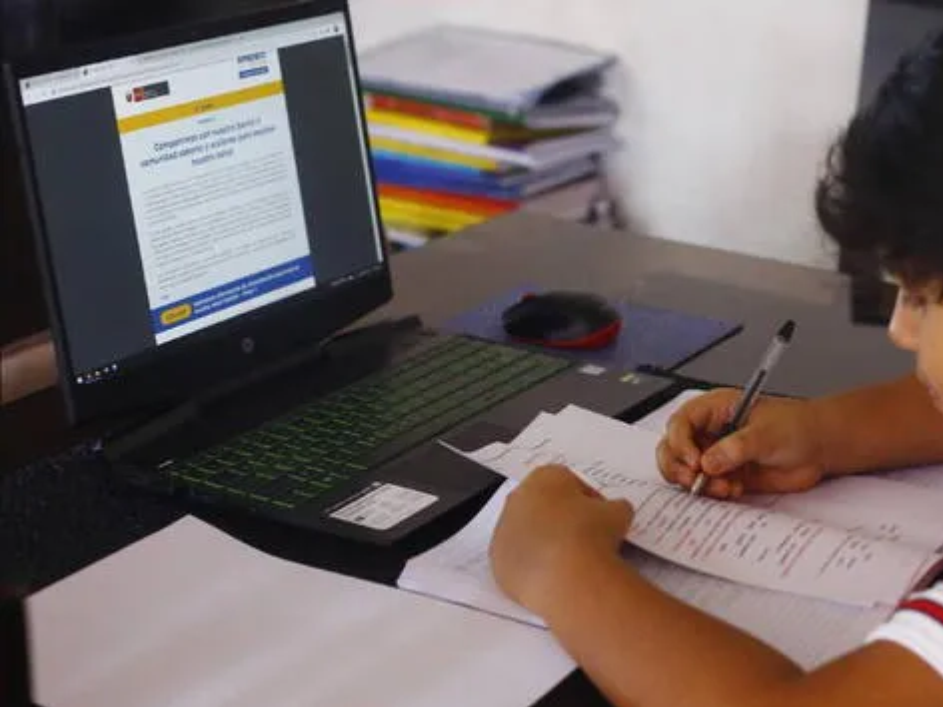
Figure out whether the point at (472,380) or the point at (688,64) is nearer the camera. The point at (472,380)
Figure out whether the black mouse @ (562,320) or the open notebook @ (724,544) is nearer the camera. The open notebook
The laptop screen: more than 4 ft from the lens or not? Yes
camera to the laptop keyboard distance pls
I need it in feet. 5.0 ft
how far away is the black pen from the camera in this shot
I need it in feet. 4.8 ft
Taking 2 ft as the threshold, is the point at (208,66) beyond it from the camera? Yes
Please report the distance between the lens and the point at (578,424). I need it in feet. 4.9 ft
